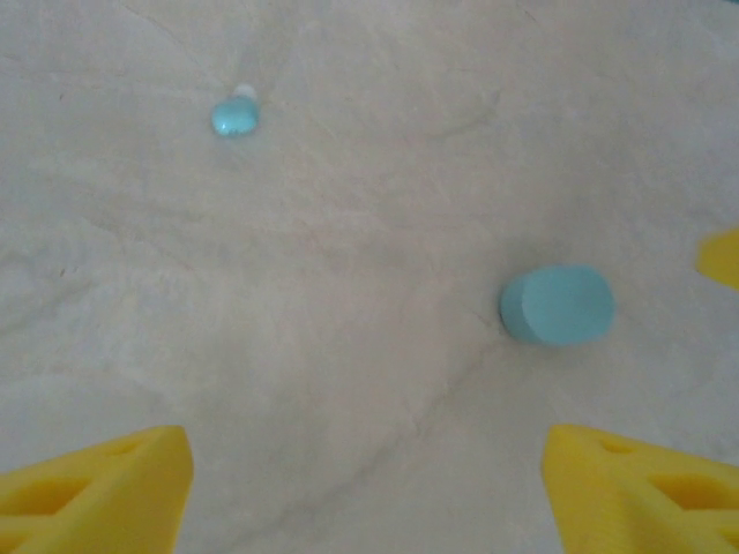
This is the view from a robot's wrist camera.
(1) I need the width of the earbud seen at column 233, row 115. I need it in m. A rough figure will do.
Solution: 0.02 meters.
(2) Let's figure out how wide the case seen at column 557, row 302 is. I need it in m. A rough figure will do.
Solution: 0.04 meters.
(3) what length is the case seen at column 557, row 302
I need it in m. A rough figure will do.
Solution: 0.06 meters.
